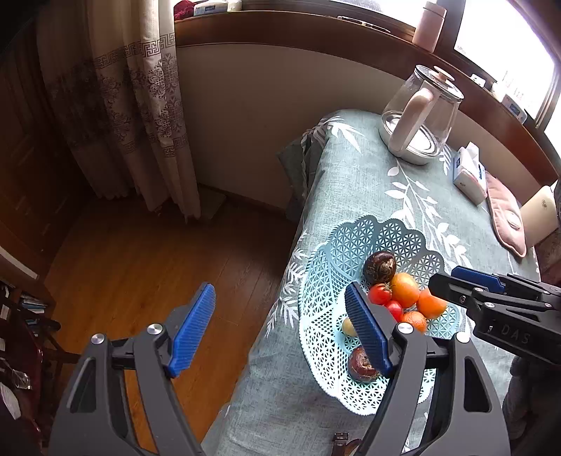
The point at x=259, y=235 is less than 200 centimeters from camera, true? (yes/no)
yes
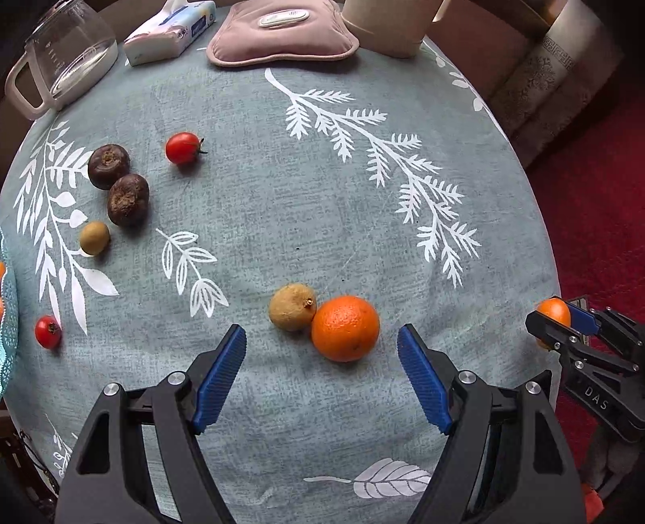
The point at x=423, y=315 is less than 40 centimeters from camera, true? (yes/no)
yes
